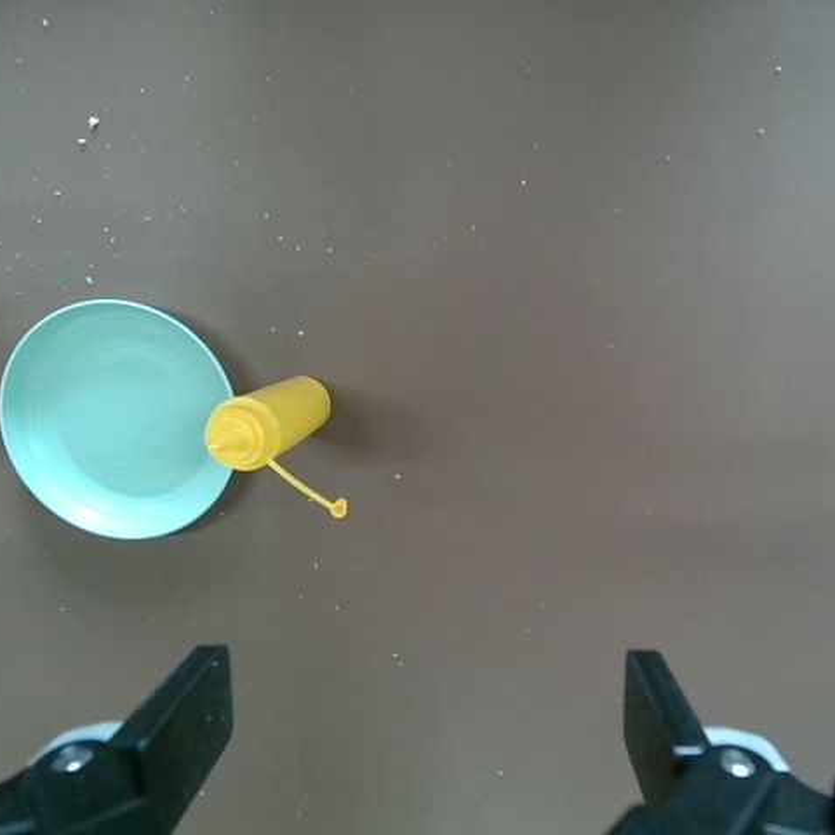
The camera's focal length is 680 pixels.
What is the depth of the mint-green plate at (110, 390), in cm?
56.8
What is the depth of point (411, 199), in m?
0.533
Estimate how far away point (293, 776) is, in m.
0.630
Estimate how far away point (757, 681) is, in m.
0.601
